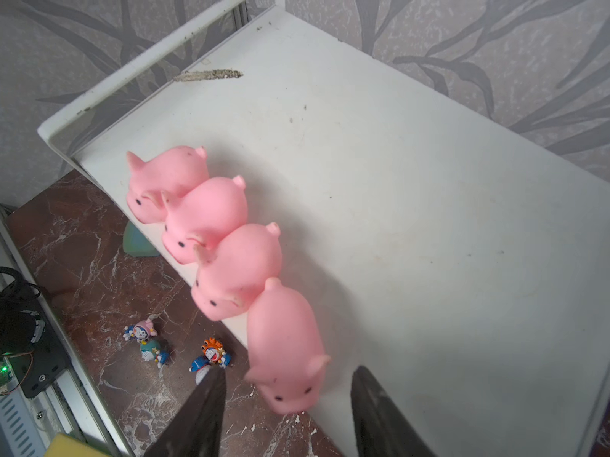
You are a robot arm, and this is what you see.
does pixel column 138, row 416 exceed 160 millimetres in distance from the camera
Yep.
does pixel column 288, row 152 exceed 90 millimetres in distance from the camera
Yep.
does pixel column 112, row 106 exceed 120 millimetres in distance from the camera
Yep.
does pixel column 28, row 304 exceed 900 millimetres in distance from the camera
Nope.
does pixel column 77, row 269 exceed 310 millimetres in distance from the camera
Yep.
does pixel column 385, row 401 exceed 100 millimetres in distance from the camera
Nope.
